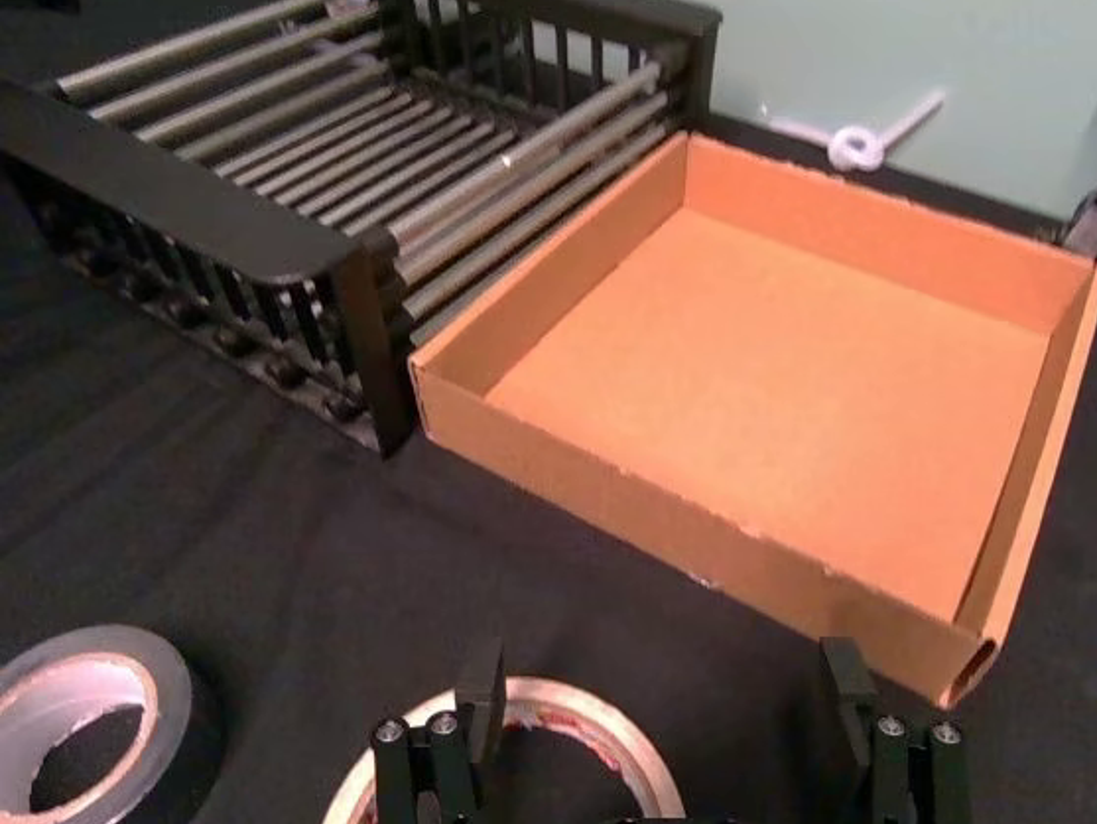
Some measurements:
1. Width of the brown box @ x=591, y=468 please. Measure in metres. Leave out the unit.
0.199
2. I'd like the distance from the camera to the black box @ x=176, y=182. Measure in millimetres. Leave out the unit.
249
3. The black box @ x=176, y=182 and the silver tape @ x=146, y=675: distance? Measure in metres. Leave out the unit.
0.153
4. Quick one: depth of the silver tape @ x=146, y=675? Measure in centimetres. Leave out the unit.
19.9
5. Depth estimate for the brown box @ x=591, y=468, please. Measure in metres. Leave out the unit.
0.242
